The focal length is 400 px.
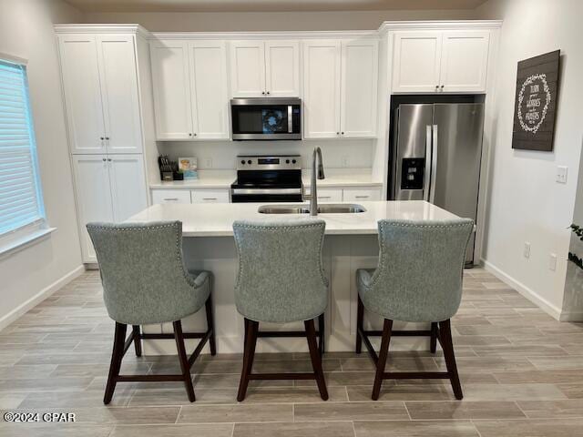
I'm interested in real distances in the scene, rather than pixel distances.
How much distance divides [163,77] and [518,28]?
11.2 feet

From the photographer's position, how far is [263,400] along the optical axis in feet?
7.03

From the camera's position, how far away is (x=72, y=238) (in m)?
4.06

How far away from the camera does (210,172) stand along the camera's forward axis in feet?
15.6

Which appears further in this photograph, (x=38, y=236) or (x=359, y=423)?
(x=38, y=236)

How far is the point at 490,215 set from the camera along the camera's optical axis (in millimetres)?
4086

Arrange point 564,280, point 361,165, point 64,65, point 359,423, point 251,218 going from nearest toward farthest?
point 359,423 → point 251,218 → point 564,280 → point 64,65 → point 361,165

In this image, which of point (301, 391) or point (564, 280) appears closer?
point (301, 391)

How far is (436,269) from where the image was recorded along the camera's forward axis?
1.92 meters

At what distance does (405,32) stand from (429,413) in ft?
10.9

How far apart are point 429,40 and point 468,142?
1052 millimetres

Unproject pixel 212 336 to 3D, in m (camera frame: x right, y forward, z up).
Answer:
(-0.50, 2.54, -0.75)

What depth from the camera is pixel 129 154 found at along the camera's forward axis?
4.08 m

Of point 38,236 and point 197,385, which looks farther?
point 38,236

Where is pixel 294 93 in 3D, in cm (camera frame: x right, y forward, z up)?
(3, 427, 133)

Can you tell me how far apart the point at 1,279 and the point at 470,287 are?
3886 millimetres

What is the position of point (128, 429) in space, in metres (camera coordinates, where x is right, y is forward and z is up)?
(-0.79, 1.95, -1.02)

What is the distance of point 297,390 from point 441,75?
3.25 metres

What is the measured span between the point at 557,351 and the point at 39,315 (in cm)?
379

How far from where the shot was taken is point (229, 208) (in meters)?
2.73

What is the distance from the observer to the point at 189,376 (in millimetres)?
2152

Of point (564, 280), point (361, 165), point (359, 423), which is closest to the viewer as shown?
point (359, 423)

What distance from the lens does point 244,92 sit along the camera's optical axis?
4.26 meters
